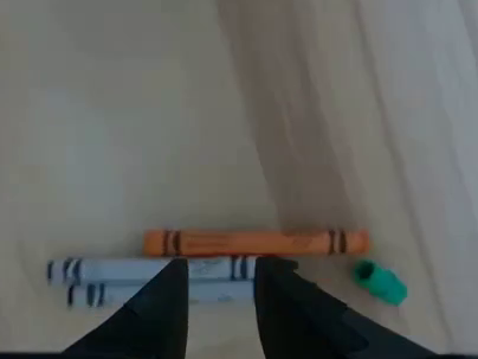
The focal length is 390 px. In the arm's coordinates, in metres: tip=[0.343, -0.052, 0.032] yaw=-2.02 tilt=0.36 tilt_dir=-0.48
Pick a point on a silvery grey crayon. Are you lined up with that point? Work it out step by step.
Silvery grey crayon: pixel (231, 268)
Spot straight below the gripper: (211, 259)
Error right in the image ~ 0.007 m
Error up in the image ~ -0.003 m
Image right, in the arm's axes = (cos(yaw), sin(yaw)) = (cos(-2.02), sin(-2.02)) = (-0.434, -0.901)
Image up, in the arm's axes = (-sin(yaw), cos(yaw)) = (0.901, -0.434)
Move = error right * image right + error up * image up = 0.007 * (-0.434, -0.901) + (-0.003) * (0.901, -0.434) = (-0.006, -0.005) m
Goal = tip + move = (0.343, -0.052) + (-0.006, -0.005) = (0.337, -0.057) m
Distance to move = sqrt((-0.006)**2 + (-0.005)**2) = 0.008 m
Lined up (within 0.02 m)? 0.008 < 0.02, so yes
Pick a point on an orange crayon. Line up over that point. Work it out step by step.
Orange crayon: pixel (188, 243)
Spot straight below the gripper: (211, 259)
Error right in the image ~ -0.008 m
Error up in the image ~ 0.006 m
Image right, in the arm's axes = (cos(yaw), sin(yaw)) = (cos(-2.02), sin(-2.02)) = (-0.434, -0.901)
Image up, in the arm's axes = (-sin(yaw), cos(yaw)) = (0.901, -0.434)
Move = error right * image right + error up * image up = -0.008 * (-0.434, -0.901) + 0.006 * (0.901, -0.434) = (0.009, 0.005) m
Goal = tip + move = (0.343, -0.052) + (0.009, 0.005) = (0.352, -0.047) m
Distance to move = sqrt(0.009**2 + 0.005**2) = 0.010 m
Lined up already (within 0.02 m)? 0.010 < 0.02, so yes
